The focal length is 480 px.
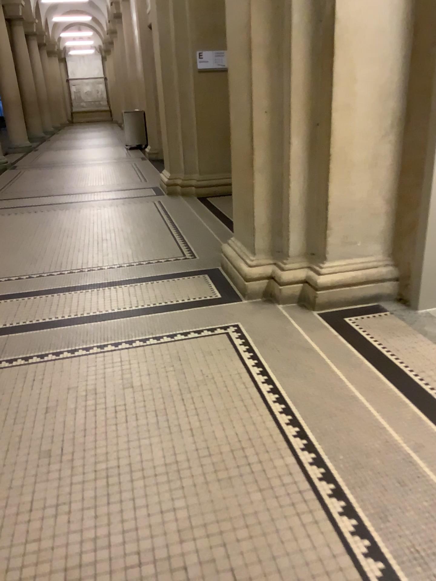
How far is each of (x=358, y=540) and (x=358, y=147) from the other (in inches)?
82.0

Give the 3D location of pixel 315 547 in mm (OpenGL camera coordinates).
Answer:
(298, -795, -1449)

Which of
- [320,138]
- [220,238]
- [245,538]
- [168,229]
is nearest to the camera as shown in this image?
[245,538]

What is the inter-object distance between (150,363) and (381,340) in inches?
49.7

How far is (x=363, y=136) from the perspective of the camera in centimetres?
276

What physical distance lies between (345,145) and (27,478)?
2.30 m

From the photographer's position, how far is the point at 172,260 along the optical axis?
4.05 m

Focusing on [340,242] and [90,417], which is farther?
[340,242]

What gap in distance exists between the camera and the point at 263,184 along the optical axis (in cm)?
303

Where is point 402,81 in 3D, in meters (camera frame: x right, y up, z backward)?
(1.04, 1.13, -2.68)

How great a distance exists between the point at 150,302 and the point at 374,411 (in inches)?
69.0

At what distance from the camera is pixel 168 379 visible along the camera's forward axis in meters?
2.37

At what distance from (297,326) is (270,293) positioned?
0.41m

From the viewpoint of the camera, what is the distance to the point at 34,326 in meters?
3.04

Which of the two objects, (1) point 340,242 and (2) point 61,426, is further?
(1) point 340,242

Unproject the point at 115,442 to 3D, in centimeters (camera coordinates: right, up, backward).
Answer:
(-41, -64, -194)

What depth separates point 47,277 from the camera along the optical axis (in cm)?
390

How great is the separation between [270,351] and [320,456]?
0.83m

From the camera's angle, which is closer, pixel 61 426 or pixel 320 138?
pixel 61 426

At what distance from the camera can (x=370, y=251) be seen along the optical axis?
9.94 ft

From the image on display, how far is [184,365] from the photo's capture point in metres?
2.48

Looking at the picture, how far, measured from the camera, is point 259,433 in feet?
6.40

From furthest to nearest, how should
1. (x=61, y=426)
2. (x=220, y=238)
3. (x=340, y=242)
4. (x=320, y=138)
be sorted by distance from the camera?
(x=220, y=238) → (x=340, y=242) → (x=320, y=138) → (x=61, y=426)
